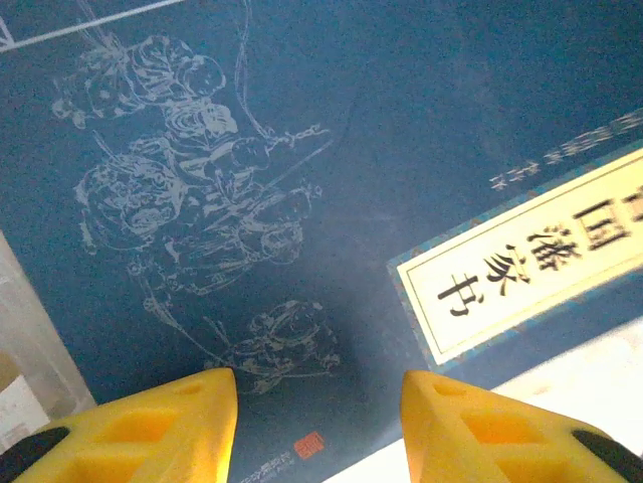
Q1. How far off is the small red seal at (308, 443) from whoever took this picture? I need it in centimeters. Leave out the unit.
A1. 9.8

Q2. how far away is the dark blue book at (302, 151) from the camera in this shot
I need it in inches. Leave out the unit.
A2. 3.7

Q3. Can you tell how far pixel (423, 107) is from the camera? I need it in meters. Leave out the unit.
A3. 0.101

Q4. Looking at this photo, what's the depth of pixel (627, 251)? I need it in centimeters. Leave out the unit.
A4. 10.9

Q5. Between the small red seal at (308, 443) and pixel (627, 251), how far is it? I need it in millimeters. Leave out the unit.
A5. 101

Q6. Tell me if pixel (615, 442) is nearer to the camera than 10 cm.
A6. Yes

